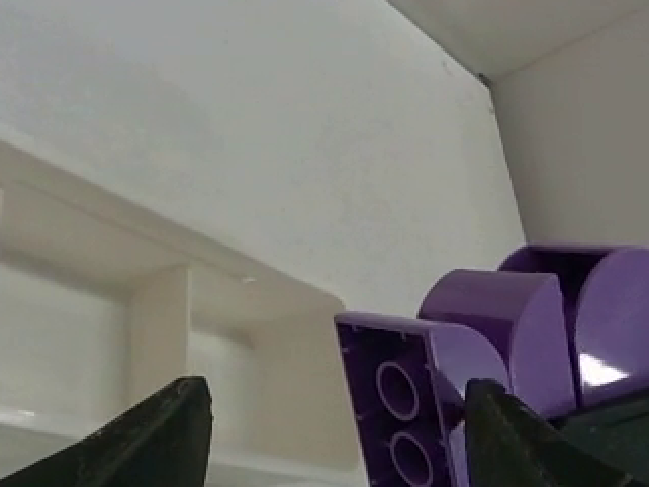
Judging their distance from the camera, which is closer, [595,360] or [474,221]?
[595,360]

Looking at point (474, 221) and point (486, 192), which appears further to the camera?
point (486, 192)

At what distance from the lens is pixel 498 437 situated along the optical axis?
0.380ft

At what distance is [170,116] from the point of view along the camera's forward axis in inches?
17.10

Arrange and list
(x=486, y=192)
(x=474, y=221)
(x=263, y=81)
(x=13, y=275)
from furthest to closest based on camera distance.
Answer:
(x=486, y=192) → (x=474, y=221) → (x=263, y=81) → (x=13, y=275)

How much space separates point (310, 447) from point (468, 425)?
0.232 meters

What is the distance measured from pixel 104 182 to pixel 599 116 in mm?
679

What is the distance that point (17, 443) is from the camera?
0.840 feet

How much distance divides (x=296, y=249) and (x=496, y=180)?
0.386 meters

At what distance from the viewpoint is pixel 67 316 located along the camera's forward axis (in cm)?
32.9

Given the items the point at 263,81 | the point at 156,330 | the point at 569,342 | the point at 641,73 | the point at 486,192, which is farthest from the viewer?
the point at 641,73

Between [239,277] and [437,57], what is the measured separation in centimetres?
50.4

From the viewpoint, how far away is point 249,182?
470 millimetres

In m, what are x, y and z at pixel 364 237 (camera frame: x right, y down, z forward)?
(0.029, -0.004, 0.556)

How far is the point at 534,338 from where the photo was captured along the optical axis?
0.163 meters

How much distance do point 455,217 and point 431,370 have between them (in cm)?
55.4

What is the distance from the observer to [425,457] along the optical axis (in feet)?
0.546

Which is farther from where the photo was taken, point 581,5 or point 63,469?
point 581,5

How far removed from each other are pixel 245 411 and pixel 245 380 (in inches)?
0.62

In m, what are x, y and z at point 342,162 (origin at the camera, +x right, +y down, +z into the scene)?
(0.014, -0.056, 0.565)

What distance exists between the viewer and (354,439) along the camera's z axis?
362 mm

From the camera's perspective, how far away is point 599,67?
0.860 m

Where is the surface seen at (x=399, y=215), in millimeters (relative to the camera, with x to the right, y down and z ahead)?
(58, -21, 608)
